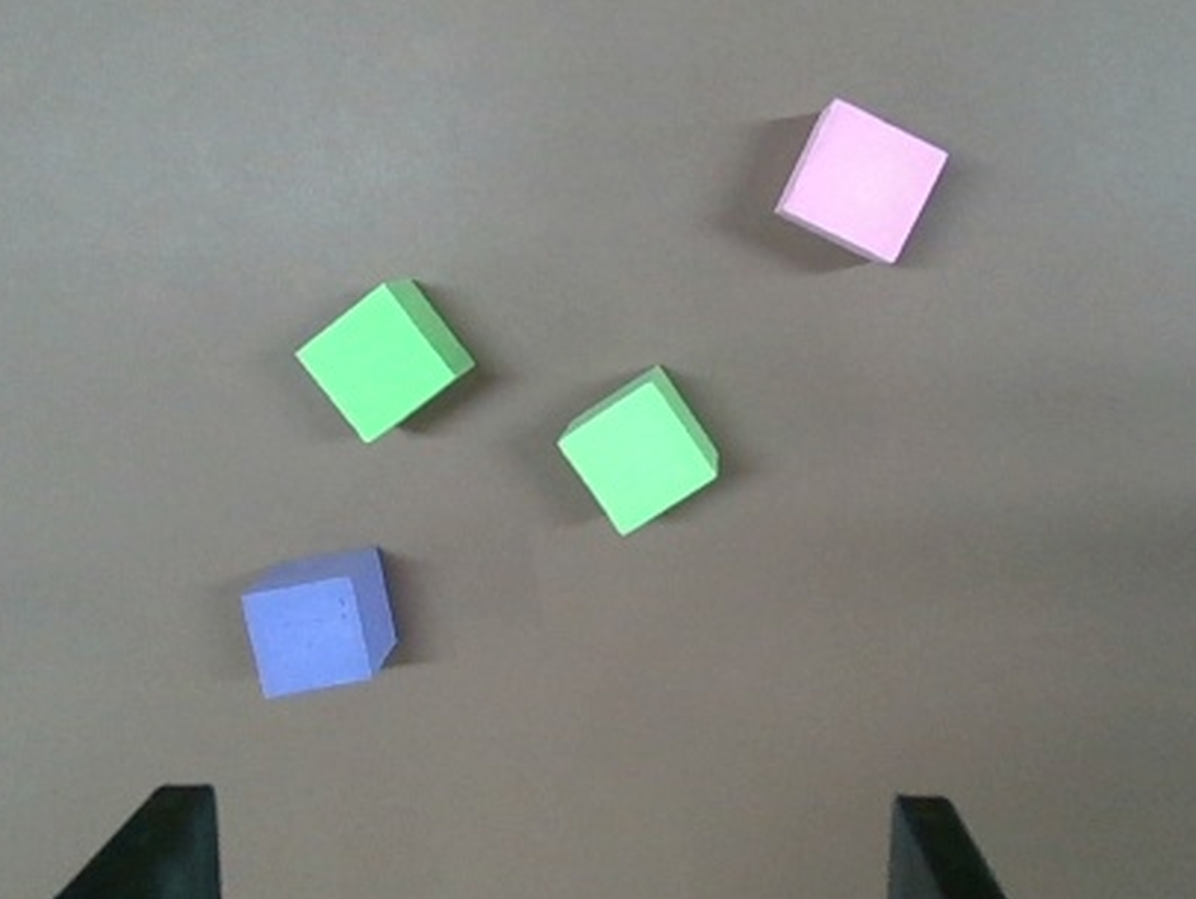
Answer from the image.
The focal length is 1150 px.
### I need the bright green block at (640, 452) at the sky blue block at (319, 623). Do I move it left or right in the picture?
left

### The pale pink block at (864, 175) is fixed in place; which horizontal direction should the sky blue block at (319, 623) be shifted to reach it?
right

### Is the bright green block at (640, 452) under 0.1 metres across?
Yes.

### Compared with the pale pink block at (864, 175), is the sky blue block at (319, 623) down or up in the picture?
down

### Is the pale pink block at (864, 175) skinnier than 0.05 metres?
No.

